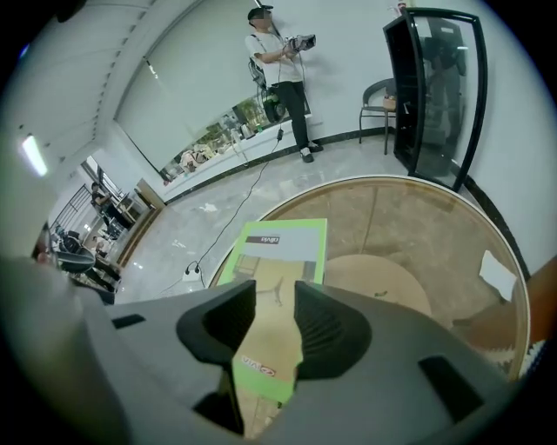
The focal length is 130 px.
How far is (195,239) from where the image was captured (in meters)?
1.226

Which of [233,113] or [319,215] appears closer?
[319,215]

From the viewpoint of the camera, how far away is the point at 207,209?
60.56 inches

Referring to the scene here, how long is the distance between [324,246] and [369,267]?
26.6 centimetres

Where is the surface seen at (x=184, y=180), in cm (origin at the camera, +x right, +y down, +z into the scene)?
(-181.4, -73.8, 221.0)

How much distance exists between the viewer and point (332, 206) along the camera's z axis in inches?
11.42

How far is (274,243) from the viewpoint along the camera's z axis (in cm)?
20.2

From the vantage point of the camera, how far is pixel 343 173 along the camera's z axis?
100.1cm

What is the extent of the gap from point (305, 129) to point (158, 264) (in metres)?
2.297

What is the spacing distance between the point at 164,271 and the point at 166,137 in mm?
2258

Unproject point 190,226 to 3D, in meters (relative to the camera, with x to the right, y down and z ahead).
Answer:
(-1.096, 0.105, 1.468)

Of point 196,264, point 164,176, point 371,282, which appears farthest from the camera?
point 164,176

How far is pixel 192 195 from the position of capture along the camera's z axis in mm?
2254

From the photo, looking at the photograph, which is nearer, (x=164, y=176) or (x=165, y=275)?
(x=165, y=275)

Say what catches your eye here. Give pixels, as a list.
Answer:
- person (283,70)
- black cabinet (436,88)
- book (278,252)

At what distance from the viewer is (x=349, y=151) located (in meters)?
1.177

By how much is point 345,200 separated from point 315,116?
148.4cm

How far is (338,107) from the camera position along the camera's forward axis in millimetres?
1097
